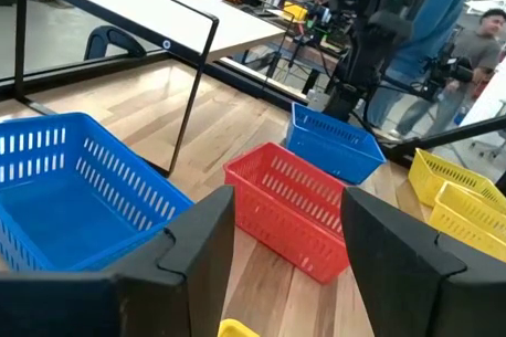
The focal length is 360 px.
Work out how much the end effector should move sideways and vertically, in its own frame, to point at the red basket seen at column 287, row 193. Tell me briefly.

Go 2.0 centimetres to the right and 15.3 centimetres down.

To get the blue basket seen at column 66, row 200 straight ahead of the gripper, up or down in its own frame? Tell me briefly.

The gripper should go down.

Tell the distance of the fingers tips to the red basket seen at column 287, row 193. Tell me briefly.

32.9 centimetres in a straight line.

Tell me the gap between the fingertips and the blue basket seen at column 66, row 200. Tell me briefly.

Estimated at 26.7 centimetres.

